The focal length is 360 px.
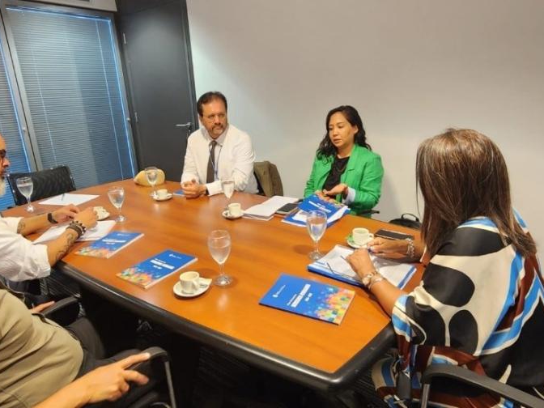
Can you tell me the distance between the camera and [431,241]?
1.19 metres

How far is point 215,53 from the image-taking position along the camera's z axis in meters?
3.87

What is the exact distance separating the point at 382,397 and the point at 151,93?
4393mm

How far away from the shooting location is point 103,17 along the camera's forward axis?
4.51 meters

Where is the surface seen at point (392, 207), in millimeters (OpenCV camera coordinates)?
(1019, 31, 3203)

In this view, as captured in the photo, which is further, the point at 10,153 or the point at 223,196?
the point at 10,153

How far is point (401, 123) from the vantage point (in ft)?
9.70

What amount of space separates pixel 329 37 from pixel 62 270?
273cm

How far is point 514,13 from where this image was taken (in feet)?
7.79

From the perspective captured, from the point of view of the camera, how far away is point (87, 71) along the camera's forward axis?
4.51 m

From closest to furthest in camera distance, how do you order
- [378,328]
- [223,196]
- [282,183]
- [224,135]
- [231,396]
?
[378,328], [231,396], [223,196], [224,135], [282,183]

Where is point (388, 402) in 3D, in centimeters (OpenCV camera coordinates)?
(37, 63, 119)

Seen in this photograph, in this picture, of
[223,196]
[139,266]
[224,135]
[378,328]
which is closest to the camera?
[378,328]

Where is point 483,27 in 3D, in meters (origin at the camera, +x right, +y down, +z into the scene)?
(1.37, -1.15, 2.49)

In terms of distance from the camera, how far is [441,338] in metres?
1.02

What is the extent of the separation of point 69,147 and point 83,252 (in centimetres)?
355

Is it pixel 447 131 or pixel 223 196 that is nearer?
pixel 447 131

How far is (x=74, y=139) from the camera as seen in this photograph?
4.51 m

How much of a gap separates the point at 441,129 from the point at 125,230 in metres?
2.33

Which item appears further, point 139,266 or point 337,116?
point 337,116

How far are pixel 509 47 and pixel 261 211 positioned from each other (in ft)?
6.38

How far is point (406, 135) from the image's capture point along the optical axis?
296 centimetres

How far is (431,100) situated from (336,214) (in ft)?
5.05
